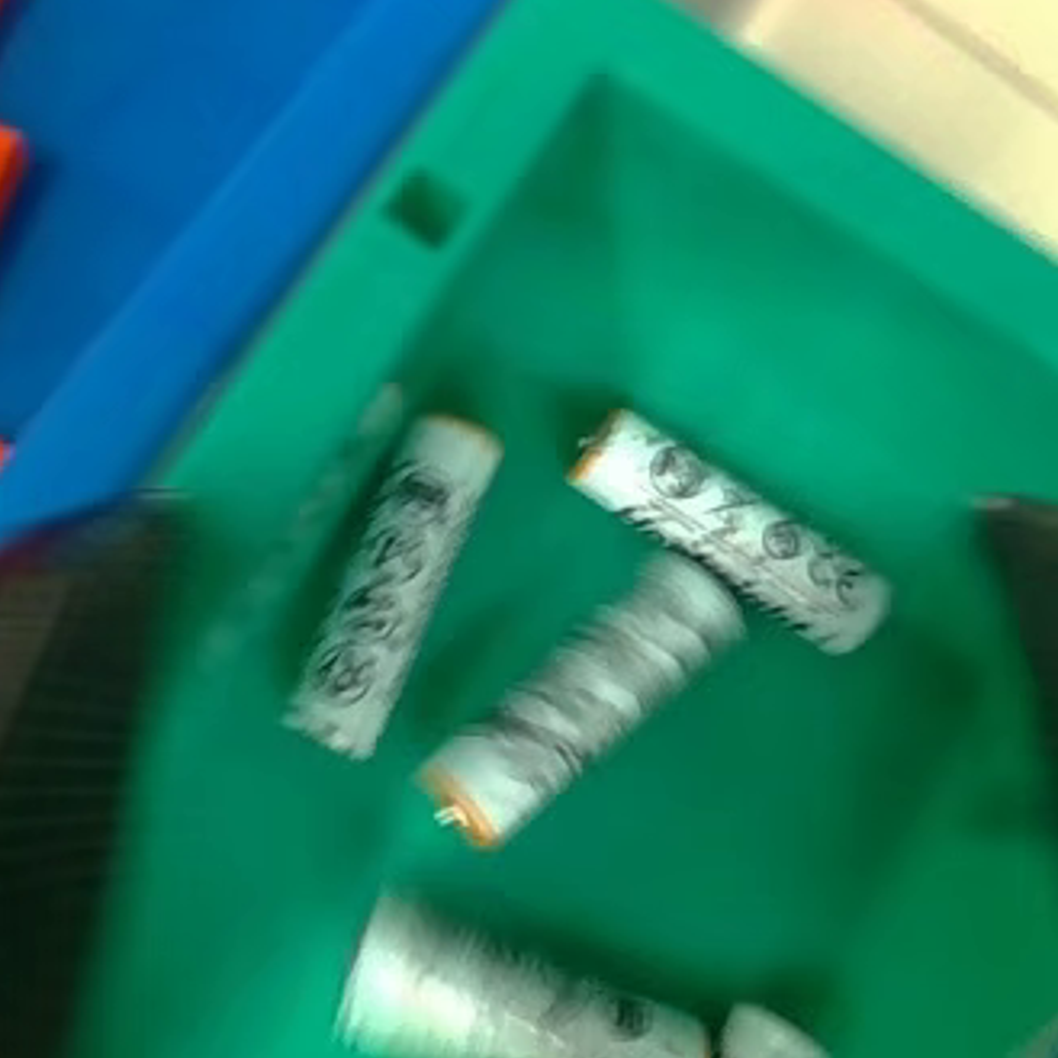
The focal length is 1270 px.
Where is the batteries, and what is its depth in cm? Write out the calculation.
Position in the image: (574, 712)
Opposite edges: (548, 664), (616, 741)
Apparent size = sqrt((616 - 548)^2 + (741 - 664)^2) = 103 px
True size ≈ 1.4 cm
Distance = focal length * true size / apparent size = 1270 * 1.4 / 103 = 17.3 cm
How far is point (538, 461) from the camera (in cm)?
19.0
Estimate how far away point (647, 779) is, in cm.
18.3
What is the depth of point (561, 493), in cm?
19.0
